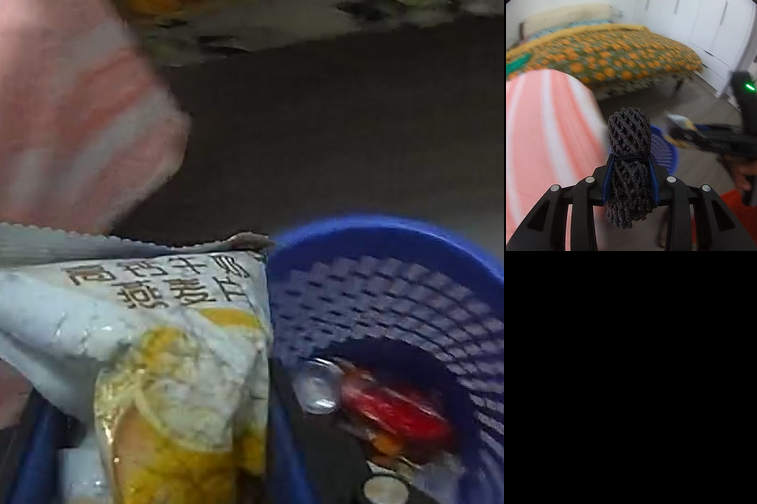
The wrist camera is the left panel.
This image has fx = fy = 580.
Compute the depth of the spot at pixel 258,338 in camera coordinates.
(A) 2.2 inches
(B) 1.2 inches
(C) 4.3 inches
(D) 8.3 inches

C

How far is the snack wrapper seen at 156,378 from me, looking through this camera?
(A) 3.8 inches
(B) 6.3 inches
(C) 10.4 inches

A

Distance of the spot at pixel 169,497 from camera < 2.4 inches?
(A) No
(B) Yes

A

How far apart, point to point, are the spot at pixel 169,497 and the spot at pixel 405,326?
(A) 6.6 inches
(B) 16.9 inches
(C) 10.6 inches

B

